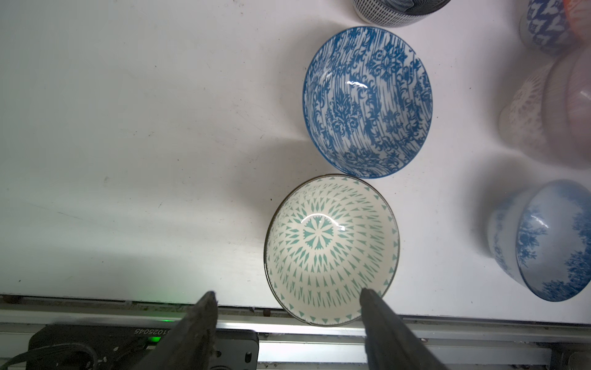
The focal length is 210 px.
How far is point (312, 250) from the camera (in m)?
0.225
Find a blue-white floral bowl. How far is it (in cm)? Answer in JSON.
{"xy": [368, 96], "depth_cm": 21.7}
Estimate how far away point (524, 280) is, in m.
0.205
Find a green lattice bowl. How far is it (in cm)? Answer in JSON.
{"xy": [333, 240], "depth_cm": 22.5}
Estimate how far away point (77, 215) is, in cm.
19.0
